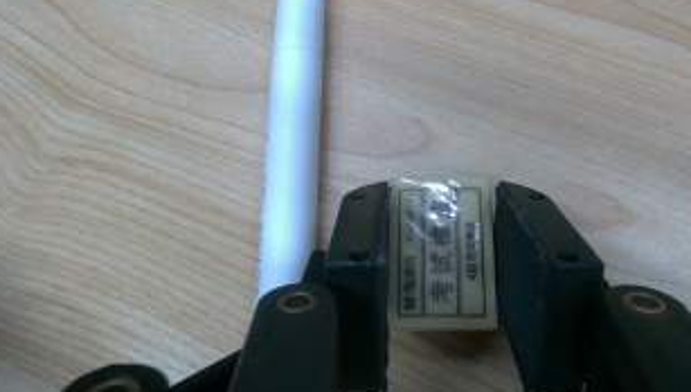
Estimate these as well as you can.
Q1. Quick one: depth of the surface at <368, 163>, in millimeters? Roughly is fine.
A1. 122 millimetres

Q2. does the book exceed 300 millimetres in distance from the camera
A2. I'd need a view that shows the book, and this one doesn't.

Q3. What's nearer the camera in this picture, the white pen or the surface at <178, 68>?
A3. the white pen

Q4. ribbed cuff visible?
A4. no

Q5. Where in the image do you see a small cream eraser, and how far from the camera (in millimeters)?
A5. <440, 251>, 90 millimetres

